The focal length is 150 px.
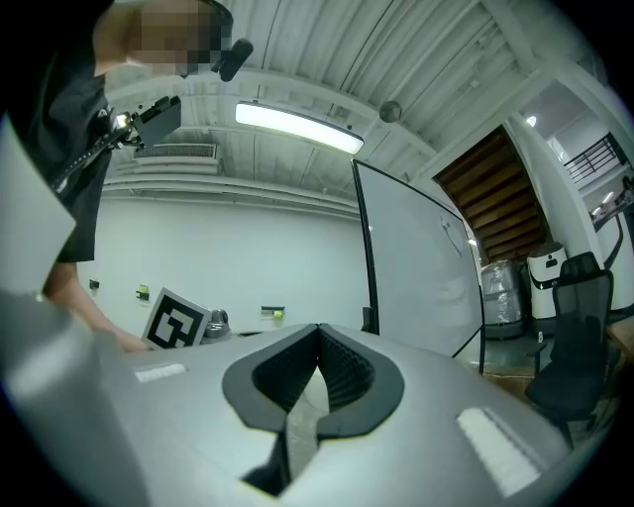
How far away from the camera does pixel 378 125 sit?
4.127 ft

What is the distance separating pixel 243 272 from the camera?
181.0 cm

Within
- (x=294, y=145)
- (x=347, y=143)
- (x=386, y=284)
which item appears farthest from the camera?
(x=294, y=145)

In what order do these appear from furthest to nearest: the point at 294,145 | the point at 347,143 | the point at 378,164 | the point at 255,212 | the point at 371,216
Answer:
the point at 255,212, the point at 378,164, the point at 294,145, the point at 347,143, the point at 371,216

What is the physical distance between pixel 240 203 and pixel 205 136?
0.993m

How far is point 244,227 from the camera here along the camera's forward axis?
1997 mm

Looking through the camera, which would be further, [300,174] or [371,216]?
[300,174]

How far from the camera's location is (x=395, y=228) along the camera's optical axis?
20.27 inches

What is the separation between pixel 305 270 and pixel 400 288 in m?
1.716

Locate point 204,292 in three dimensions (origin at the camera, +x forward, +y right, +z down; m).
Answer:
(1.578, -1.429, 0.503)

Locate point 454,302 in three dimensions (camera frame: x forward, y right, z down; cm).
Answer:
(55.9, 65.7, 24.3)

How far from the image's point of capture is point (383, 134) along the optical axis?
1357 mm

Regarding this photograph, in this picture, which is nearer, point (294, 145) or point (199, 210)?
point (294, 145)

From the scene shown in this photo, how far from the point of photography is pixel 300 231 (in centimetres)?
225.8

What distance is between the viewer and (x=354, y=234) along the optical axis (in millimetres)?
2589

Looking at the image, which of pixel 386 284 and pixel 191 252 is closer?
pixel 386 284

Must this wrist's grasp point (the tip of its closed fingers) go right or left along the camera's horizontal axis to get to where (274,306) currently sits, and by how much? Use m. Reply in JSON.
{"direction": "left", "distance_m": 0.549}

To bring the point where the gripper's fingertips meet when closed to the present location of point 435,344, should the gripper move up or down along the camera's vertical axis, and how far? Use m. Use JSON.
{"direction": "down", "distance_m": 0.299}

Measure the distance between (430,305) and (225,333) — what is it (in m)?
0.636

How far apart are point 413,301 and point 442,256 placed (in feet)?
1.191

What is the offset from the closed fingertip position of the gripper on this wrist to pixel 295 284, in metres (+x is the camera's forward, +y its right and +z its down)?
(1.872, -0.303, 0.382)

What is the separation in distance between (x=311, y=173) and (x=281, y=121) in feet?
3.382

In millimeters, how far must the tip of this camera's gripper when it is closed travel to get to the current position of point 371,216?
451

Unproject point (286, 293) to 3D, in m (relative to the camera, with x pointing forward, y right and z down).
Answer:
(1.903, -0.418, 0.540)

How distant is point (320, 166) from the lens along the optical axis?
1861mm

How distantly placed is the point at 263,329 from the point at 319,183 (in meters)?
2.179

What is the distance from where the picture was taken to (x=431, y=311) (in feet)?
1.534
